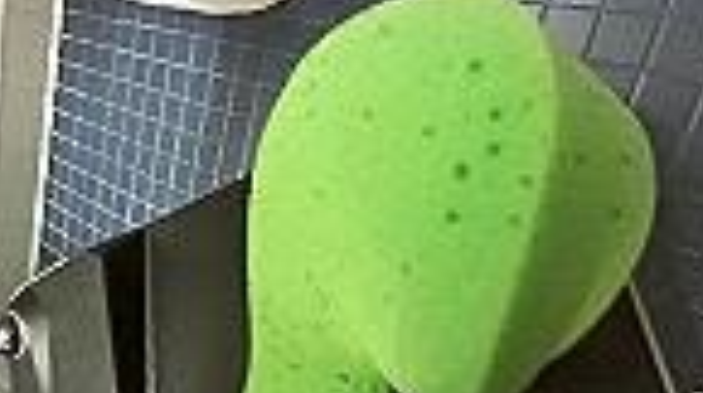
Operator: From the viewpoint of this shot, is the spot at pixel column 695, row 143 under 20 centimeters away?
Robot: No.
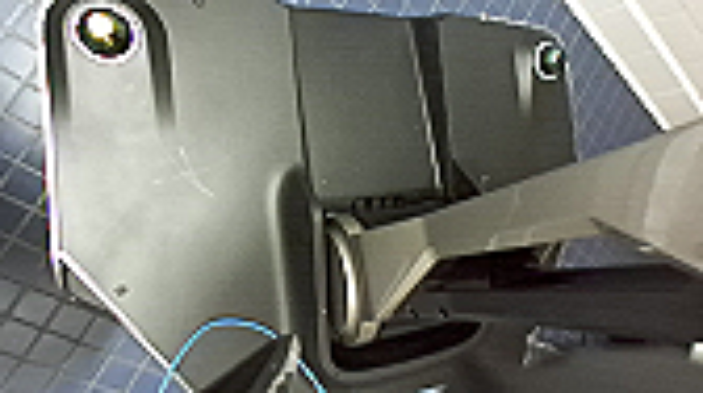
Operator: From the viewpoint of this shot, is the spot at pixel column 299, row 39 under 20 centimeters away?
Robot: No.
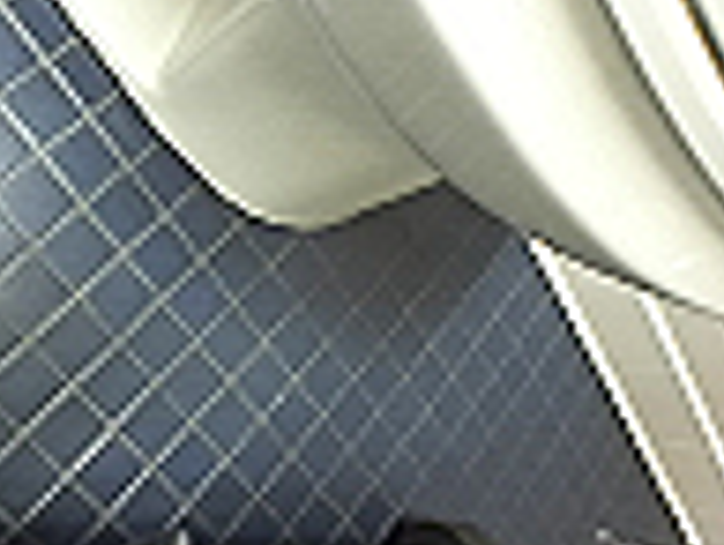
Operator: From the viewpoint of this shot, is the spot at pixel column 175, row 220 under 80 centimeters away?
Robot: Yes.
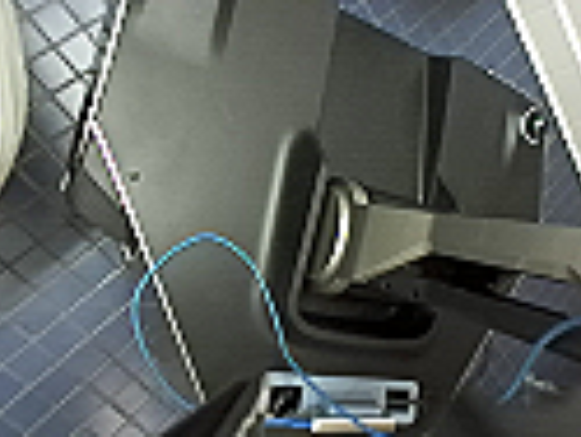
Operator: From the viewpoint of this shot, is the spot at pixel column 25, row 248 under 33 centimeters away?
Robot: No.
